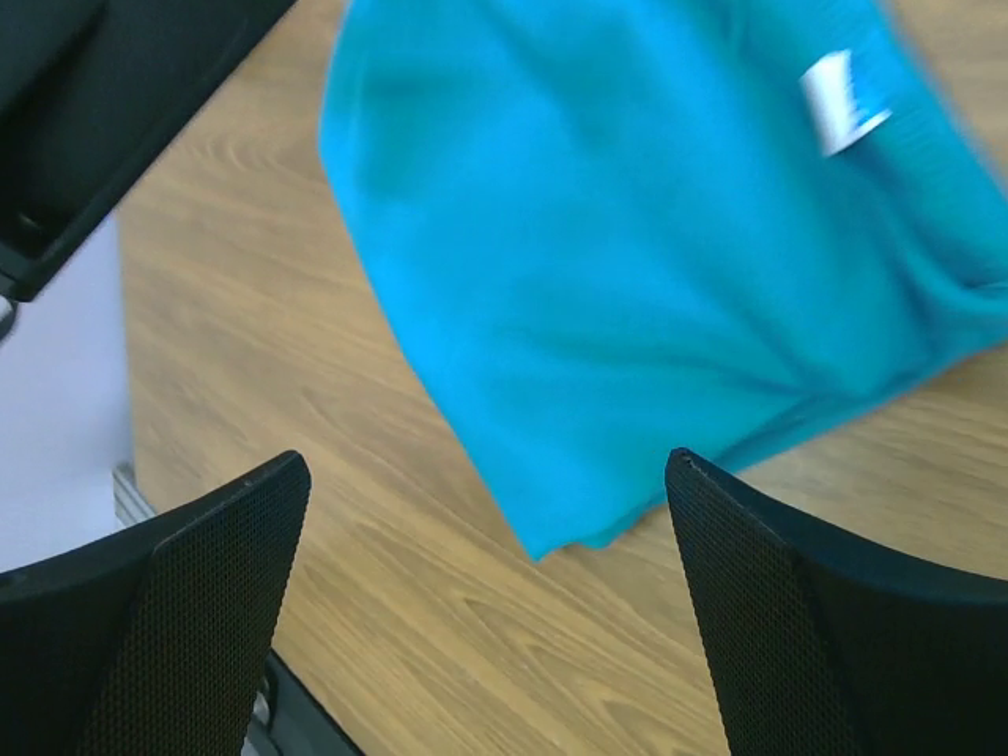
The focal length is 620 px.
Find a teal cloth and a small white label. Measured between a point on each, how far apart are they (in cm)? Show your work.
Teal cloth: pixel (624, 266), depth: about 20.5 cm
Small white label: pixel (844, 122), depth: about 17.1 cm
Offset in the image plane: about 6.5 cm
Depth offset = 20.5 - 17.1 = 3.4 cm
Total distance = sqrt(offset in the image plane^2 + depth offset^2) = sqrt(6.5^2 + 3.4^2) = 7.3 cm
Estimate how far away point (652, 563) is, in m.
0.24
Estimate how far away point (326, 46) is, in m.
0.33
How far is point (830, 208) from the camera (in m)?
0.17
